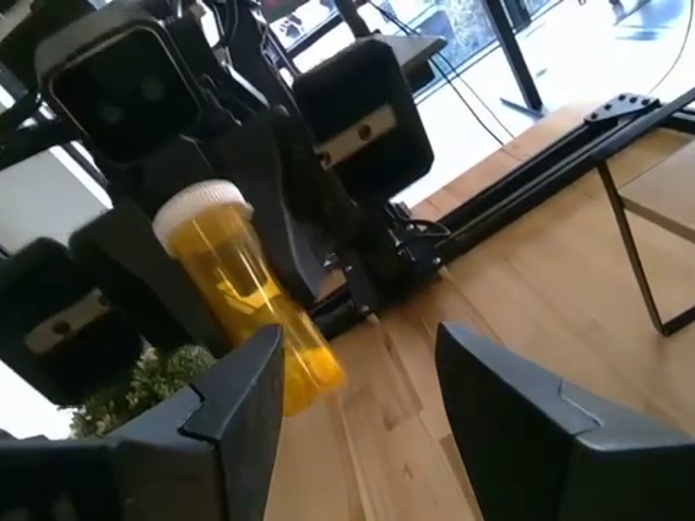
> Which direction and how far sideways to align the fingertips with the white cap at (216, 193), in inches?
1.5 left
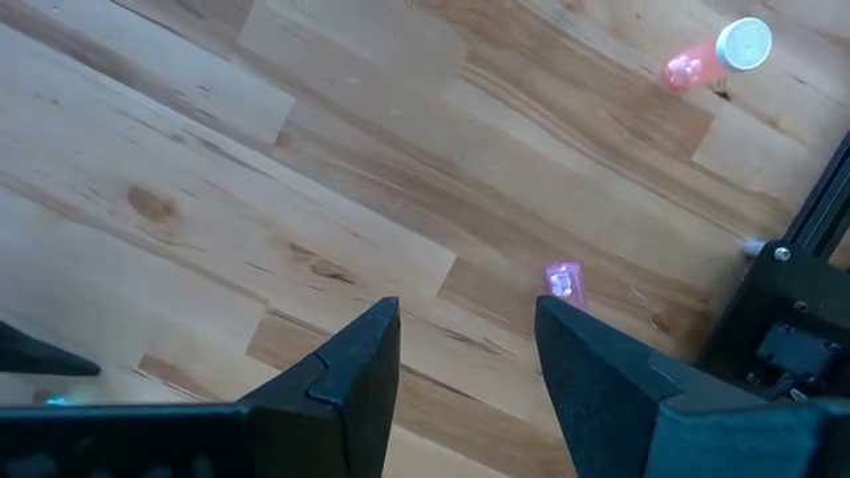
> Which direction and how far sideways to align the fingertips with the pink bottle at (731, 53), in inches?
5.8 right
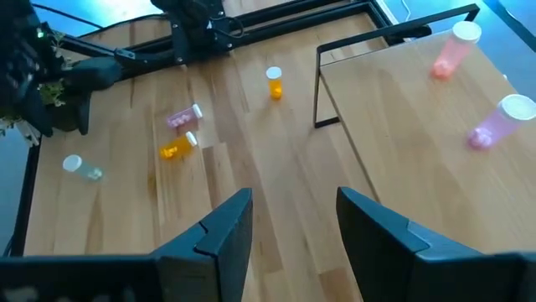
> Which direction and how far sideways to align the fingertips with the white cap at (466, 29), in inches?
7.3 right
